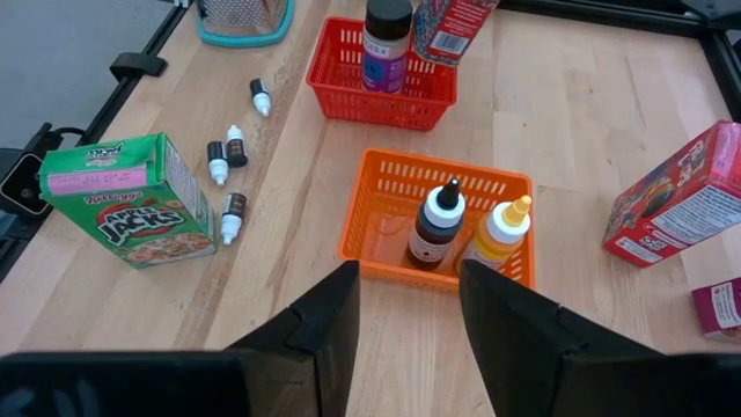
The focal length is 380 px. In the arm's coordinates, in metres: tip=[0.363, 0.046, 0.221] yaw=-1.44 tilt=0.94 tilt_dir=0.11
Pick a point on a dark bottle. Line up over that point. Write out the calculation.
Dark bottle: pixel (440, 226)
Going straight down, the gripper lands at: (376, 388)
Error right in the picture ≈ 0.042 m
Error up in the picture ≈ 0.093 m
Picture right, in the arm's axes = (cos(yaw), sin(yaw)) = (cos(-1.44), sin(-1.44)) = (0.130, -0.991)
Picture up, in the arm's axes = (-sin(yaw), cos(yaw)) = (0.991, 0.130)
Move = error right × picture right + error up × picture up = 0.042 × (0.130, -0.991) + 0.093 × (0.991, 0.130) = (0.098, -0.030) m
New position = tip + move = (0.363, 0.046) + (0.098, -0.030) = (0.461, 0.016) m
Length of the move = √(0.098² + (-0.030)²) = 0.102 m
Lined up before moving (within 0.02 m)? 0.102 ≥ 0.02, so no
